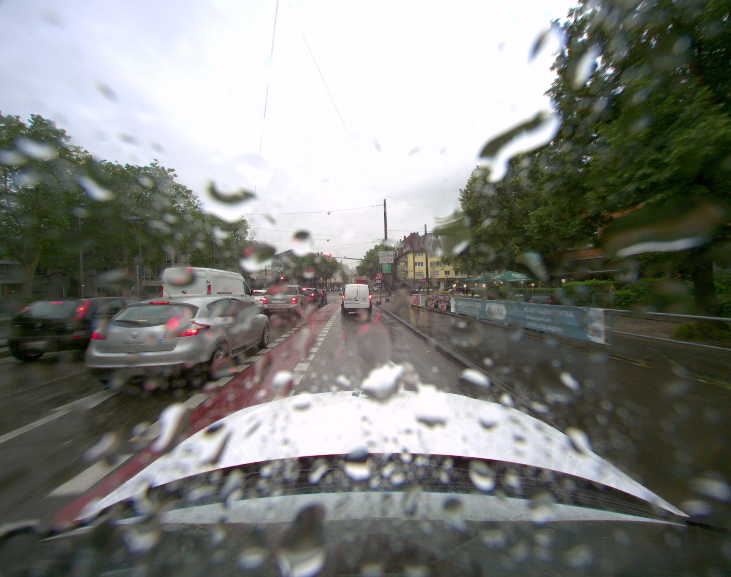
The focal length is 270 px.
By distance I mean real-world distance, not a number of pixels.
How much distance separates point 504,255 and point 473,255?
3.36m

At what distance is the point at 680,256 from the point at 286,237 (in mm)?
33507

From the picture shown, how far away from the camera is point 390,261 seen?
107ft

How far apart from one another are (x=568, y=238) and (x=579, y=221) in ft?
2.66

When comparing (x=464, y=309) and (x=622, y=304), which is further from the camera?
(x=622, y=304)

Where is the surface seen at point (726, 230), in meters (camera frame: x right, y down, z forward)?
(9.04, -1.42, 6.95)

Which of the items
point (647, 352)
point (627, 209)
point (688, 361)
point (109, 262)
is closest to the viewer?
point (688, 361)

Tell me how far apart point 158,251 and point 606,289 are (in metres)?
52.2

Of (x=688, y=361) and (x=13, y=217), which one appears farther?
(x=13, y=217)

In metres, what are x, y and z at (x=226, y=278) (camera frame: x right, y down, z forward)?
(-6.70, -0.37, 12.68)

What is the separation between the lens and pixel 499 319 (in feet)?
30.0

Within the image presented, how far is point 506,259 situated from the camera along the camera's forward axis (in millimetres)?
33015

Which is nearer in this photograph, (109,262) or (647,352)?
(647,352)

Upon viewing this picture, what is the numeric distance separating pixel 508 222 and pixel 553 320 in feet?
91.7

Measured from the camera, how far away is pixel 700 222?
7232 millimetres

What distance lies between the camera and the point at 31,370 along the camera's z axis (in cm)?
557

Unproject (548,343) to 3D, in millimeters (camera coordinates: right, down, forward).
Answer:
(4255, 1336, 6559)

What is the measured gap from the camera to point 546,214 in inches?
448

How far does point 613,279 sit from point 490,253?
11615mm

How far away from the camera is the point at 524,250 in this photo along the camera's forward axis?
101ft

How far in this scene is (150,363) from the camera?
3900mm

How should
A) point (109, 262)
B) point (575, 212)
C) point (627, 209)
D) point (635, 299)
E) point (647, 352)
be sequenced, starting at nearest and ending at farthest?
1. point (647, 352)
2. point (627, 209)
3. point (575, 212)
4. point (635, 299)
5. point (109, 262)

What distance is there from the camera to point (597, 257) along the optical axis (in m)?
28.6
